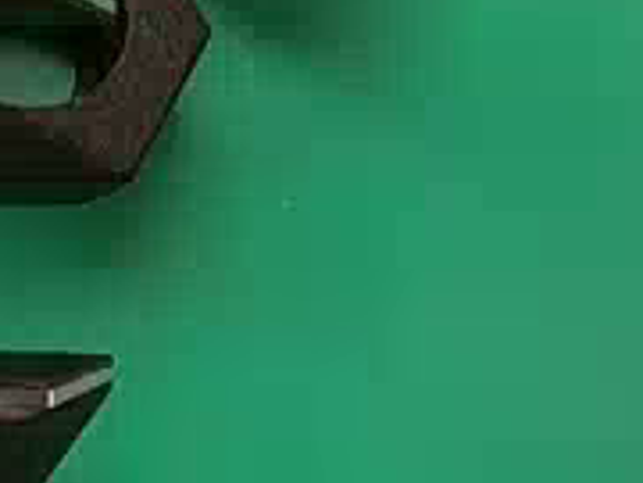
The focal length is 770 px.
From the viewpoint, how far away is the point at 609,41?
1.256 ft

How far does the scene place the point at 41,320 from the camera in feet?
0.779

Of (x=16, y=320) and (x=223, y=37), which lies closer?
(x=16, y=320)

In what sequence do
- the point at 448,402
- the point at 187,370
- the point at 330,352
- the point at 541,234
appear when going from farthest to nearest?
1. the point at 541,234
2. the point at 448,402
3. the point at 330,352
4. the point at 187,370

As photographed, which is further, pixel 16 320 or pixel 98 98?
pixel 16 320

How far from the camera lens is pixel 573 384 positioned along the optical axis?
0.354m

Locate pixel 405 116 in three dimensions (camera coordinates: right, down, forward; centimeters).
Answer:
(3.5, -5.1, 31.1)

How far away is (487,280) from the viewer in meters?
0.330

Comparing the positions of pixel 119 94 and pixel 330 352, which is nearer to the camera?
pixel 119 94

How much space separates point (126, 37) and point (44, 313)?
3.28 inches

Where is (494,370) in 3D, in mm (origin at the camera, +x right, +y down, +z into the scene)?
(75, 55, 329)

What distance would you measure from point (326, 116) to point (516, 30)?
0.381 feet

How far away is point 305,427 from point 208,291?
0.198 feet

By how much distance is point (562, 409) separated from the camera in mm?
350

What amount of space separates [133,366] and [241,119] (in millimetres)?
89

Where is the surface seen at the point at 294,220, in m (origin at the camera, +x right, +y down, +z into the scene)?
(-0.009, -0.008, 0.282)

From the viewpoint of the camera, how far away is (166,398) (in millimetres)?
255

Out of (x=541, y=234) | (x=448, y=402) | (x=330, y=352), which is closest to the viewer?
(x=330, y=352)

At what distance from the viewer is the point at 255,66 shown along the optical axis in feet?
0.911

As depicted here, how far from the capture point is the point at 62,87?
241mm

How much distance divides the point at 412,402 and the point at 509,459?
6.0 centimetres

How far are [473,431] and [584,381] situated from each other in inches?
2.89

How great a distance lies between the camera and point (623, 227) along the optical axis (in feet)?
1.248
